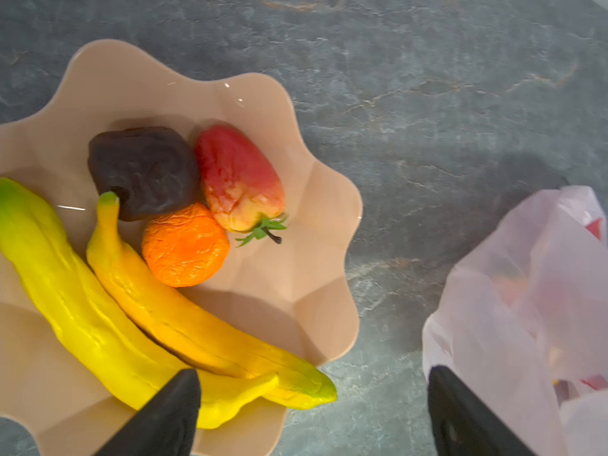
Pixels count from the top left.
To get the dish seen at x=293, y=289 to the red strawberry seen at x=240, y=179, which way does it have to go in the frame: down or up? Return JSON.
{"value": "up"}
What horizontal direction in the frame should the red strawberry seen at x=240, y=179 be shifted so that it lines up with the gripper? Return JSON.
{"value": "right"}
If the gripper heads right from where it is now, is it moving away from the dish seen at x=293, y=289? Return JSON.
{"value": true}
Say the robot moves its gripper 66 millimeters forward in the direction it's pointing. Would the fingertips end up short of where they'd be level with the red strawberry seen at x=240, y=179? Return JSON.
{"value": true}
